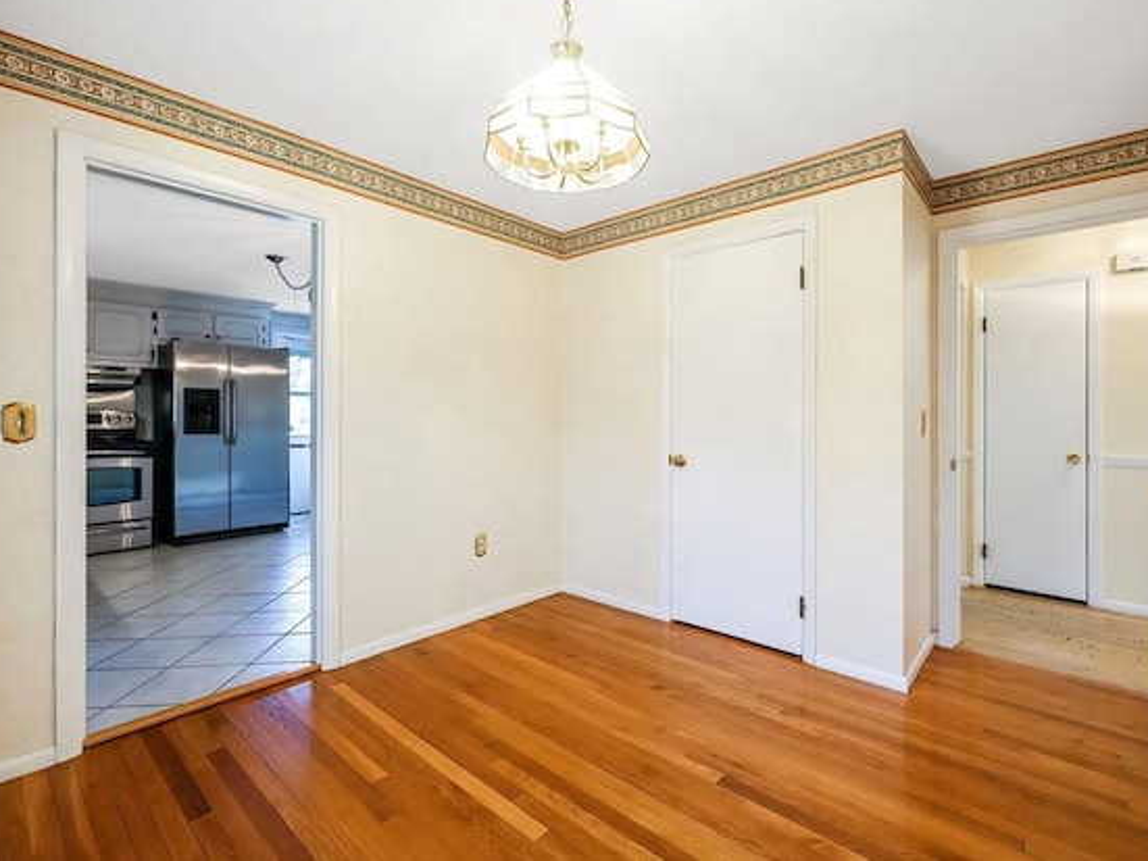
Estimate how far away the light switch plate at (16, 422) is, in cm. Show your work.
Edges: (18, 401), (18, 444)
True size ≈ 14.0 cm
Apparent size = 444 − 401 = 43 px
Focal length ≈ 550 px
Distance = focal length × true size / apparent size = 550 × 14.0 / 43 = 179.1 cm
